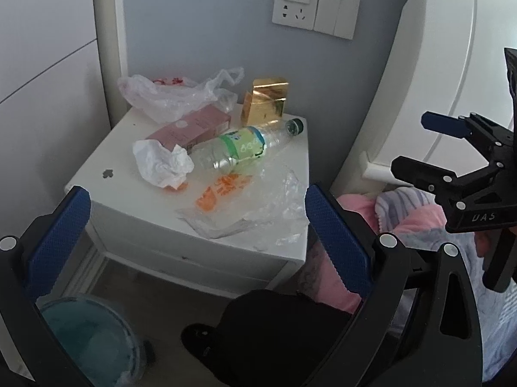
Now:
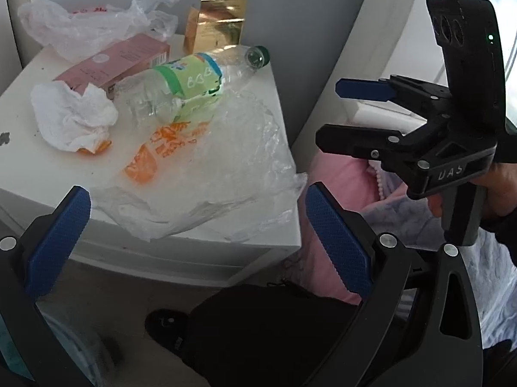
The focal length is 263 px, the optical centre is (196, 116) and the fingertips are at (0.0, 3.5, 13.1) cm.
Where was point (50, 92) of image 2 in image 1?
[147, 147]
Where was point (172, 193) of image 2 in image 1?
[224, 218]
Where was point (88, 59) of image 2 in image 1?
[172, 124]
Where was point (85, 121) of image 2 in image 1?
[171, 169]
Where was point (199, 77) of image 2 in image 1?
[249, 145]
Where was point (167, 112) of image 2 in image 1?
[226, 167]
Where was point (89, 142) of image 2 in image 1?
[173, 182]
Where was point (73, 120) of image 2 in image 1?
[163, 167]
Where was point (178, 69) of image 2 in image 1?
[236, 139]
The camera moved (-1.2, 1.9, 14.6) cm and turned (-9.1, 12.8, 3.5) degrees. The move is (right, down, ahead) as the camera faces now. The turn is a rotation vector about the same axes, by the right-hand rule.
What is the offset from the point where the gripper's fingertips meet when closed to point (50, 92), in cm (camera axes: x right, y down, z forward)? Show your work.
In image 1: (147, 147)
Lens distortion: too large to triangulate
Depth by eye ≈ 25.3 cm
Right of the camera ≈ -15.9 cm
Down from the camera ≈ -2.6 cm
Offset = (right, down, depth) − fingertips = (-15.9, -2.6, 25.3) − (0.0, 3.5, 13.1) = (-15.9, -6.1, 12.2) cm
Between the fingers? no
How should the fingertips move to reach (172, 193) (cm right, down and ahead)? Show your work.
In image 1: (224, 218)
Lens distortion: too large to triangulate
Depth by eye ≈ 24.2 cm
Right of the camera ≈ -2.3 cm
Down from the camera ≈ 7.3 cm
Offset = (right, down, depth) − fingertips = (-2.3, 7.3, 24.2) − (0.0, 3.5, 13.1) = (-2.3, 3.8, 11.1) cm
Between the fingers? no
